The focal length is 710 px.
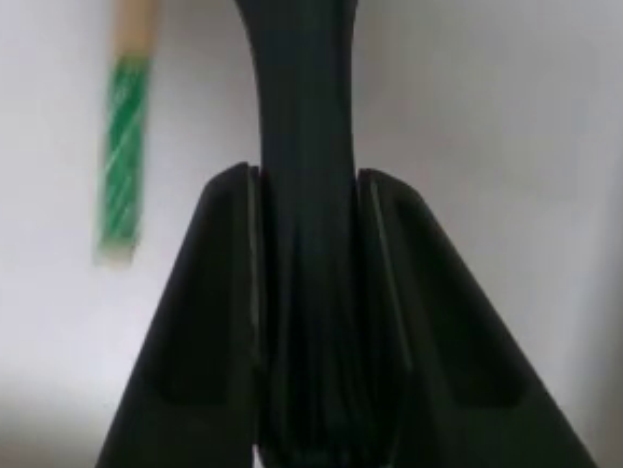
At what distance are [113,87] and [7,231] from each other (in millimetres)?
71

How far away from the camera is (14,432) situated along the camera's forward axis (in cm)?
27.3

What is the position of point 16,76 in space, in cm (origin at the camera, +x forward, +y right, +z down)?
(26.2, -11.4, -6.1)

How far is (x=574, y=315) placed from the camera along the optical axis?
0.279 metres

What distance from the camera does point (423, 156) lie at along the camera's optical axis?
26.9cm

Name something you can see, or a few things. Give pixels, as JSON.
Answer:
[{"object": "dark utensil", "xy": [300, 61]}]

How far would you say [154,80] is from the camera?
261 mm

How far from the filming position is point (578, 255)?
10.86 inches

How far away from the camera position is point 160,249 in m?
0.265

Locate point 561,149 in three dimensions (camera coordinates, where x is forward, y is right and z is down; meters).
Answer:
(0.271, 0.093, -0.032)

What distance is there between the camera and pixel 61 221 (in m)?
0.269

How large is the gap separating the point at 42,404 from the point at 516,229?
197mm

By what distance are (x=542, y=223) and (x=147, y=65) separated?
0.160 metres

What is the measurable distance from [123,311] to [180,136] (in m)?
0.071

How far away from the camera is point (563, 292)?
278 mm
